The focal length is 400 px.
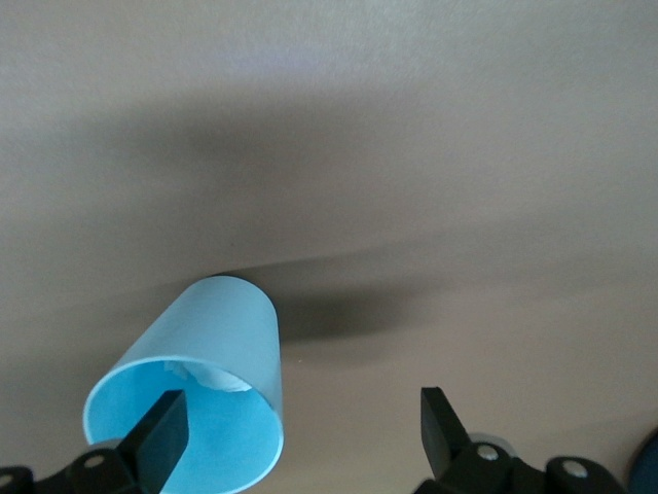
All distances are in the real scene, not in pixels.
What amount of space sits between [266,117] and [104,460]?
14.4cm

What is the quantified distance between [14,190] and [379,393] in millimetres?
231

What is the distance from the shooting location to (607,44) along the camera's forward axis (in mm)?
175

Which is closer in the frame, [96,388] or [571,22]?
[96,388]

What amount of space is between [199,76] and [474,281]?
17.4cm

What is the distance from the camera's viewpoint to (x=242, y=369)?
0.481ft

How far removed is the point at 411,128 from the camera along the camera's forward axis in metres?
0.187

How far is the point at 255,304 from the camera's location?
20.1cm

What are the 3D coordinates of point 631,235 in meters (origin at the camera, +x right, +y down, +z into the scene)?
(0.162, -0.007, 0.213)

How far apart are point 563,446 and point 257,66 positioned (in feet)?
1.028

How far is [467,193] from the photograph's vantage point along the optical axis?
0.660ft

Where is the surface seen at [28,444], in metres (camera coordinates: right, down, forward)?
(-0.203, 0.131, 0.264)

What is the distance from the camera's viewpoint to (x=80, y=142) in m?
0.186

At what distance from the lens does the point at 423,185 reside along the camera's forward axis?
0.199 m

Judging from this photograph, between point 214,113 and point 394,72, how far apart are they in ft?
0.275

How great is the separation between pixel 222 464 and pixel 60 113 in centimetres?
17.5

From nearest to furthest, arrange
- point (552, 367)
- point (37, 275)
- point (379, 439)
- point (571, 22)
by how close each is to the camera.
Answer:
point (571, 22) < point (37, 275) < point (552, 367) < point (379, 439)

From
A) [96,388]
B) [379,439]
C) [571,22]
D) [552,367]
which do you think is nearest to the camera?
[96,388]

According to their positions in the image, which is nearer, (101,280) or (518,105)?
(518,105)

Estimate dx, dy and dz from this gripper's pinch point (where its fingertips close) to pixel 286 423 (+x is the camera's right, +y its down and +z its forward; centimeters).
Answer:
(-1.9, 5.6, 9.9)

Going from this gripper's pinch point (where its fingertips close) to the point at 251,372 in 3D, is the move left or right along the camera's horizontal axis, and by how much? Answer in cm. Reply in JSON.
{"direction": "left", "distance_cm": 1.9}

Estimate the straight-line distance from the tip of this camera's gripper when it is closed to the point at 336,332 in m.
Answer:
0.072

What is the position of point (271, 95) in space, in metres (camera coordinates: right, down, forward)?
(-0.027, -0.070, 0.180)

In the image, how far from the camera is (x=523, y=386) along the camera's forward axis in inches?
10.03

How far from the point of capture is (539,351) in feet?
0.798

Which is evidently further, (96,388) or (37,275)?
(37,275)

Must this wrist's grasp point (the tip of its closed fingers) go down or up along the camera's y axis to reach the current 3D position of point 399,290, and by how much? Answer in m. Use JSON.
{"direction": "up", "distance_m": 0.036}
